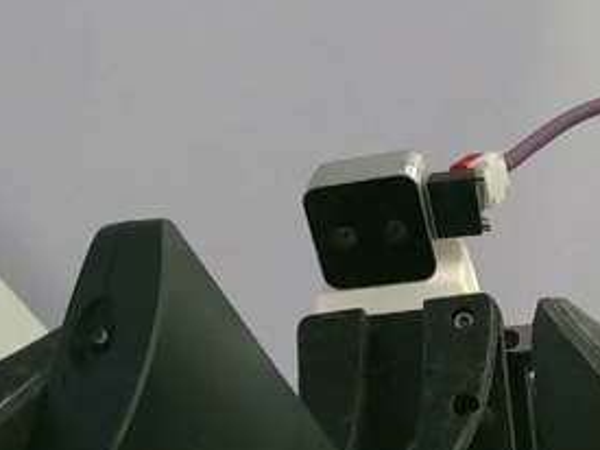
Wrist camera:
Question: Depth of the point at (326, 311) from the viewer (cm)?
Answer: 30.8 cm

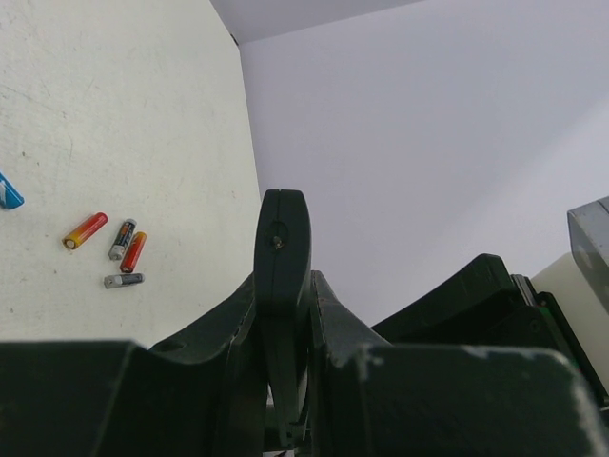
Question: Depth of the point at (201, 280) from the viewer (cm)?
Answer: 47.4 cm

